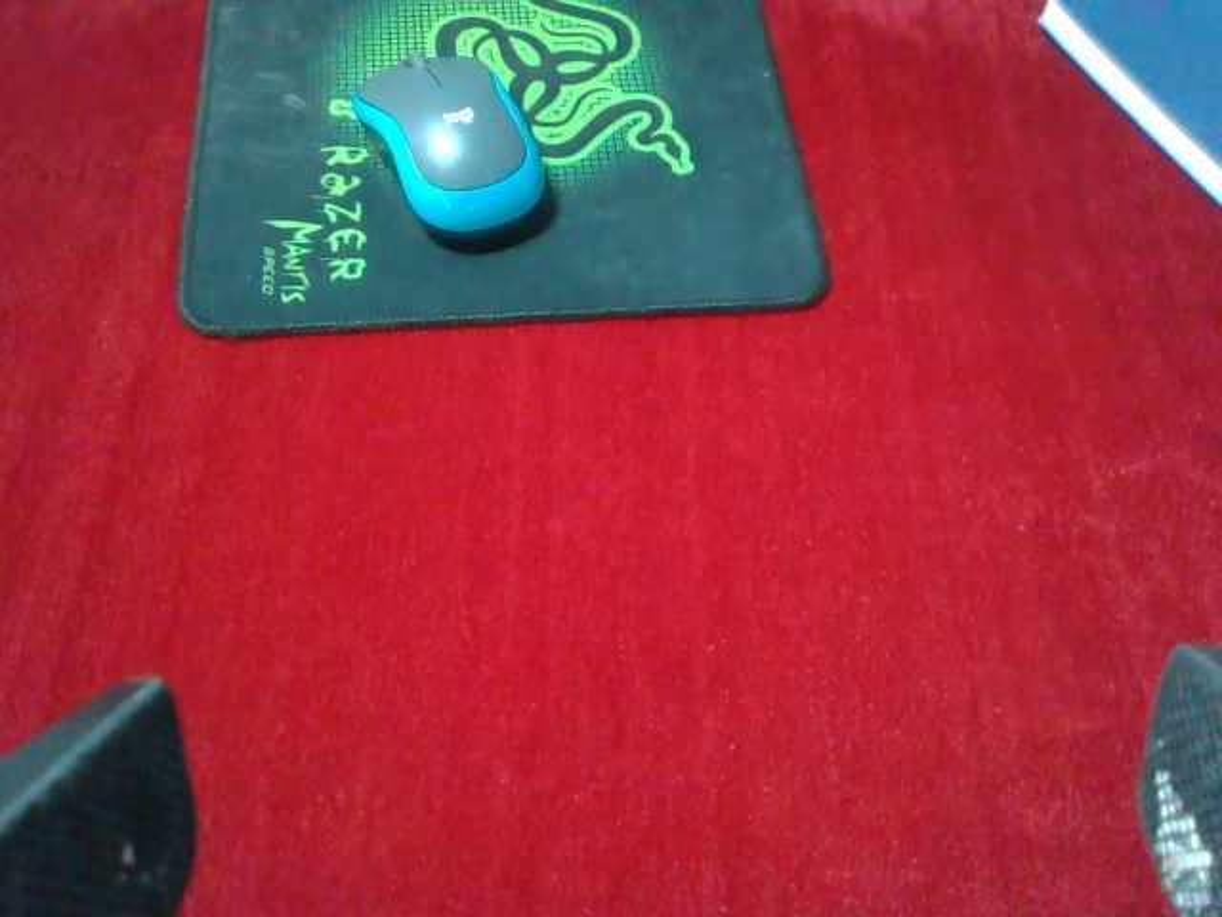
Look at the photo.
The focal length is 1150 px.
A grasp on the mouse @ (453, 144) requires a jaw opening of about 5.2 centimetres.
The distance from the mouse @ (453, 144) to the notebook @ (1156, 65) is 29.9 centimetres.
